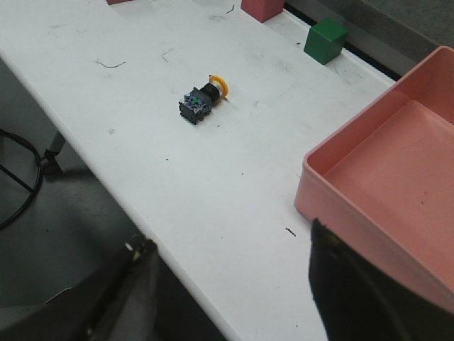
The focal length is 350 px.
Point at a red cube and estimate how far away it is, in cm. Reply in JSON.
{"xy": [267, 13], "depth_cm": 66.1}
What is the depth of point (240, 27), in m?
0.658
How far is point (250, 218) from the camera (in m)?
0.447
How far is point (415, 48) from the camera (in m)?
0.538
